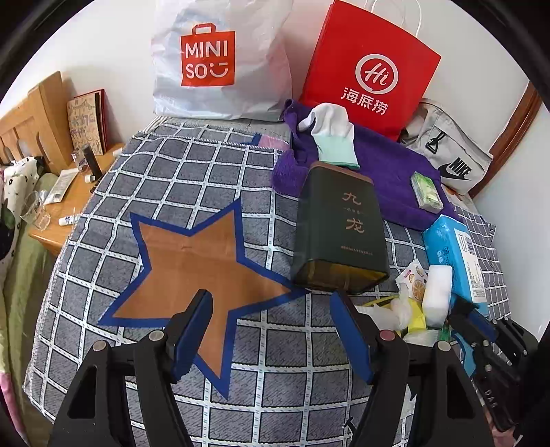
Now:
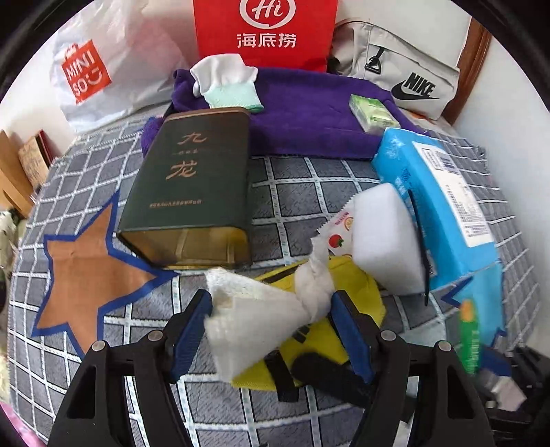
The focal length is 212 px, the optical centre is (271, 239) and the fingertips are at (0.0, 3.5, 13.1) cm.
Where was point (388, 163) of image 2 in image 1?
[435, 239]
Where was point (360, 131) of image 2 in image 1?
[417, 205]
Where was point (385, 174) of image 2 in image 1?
[430, 245]
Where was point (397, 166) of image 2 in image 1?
[441, 244]
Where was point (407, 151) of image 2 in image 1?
[450, 235]
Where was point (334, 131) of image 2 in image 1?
[411, 210]
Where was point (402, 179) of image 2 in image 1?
[442, 252]
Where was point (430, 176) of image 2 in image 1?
[460, 256]
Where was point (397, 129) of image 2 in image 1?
[446, 216]
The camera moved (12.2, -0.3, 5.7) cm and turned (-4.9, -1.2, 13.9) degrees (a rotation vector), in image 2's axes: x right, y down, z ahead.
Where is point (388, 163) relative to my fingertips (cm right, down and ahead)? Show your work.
Same point in image 1: (435, 239)
Lens distortion: too large to triangulate
Estimated depth ≈ 18.3 cm
Right of the camera ≈ 11.9 cm
Down from the camera ≈ -7.7 cm
From the fingertips = (right, down, depth) − fingertips = (11.9, -7.7, 18.3) − (0.0, 3.5, 13.1) = (11.9, -11.2, 5.2) cm
Between the fingers? no
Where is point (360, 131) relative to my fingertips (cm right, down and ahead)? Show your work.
Same point in image 1: (417, 205)
Lens distortion: too large to triangulate
Estimated depth ≈ 24.3 cm
Right of the camera ≈ 12.1 cm
Down from the camera ≈ -14.7 cm
From the fingertips = (right, down, depth) − fingertips = (12.1, -14.7, 24.3) − (0.0, 3.5, 13.1) = (12.1, -18.2, 11.2) cm
Between the fingers? no
